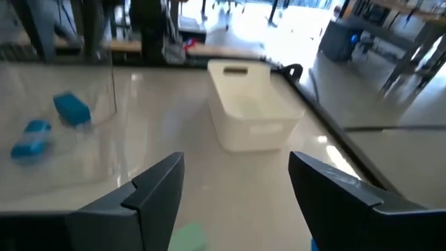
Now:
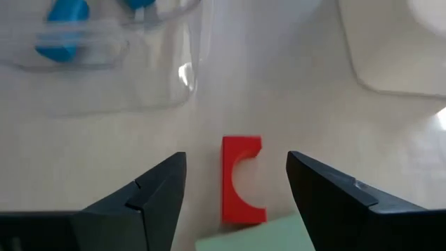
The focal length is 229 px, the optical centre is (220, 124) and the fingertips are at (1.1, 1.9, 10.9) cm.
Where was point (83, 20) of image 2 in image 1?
[48, 130]
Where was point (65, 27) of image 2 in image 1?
[37, 133]
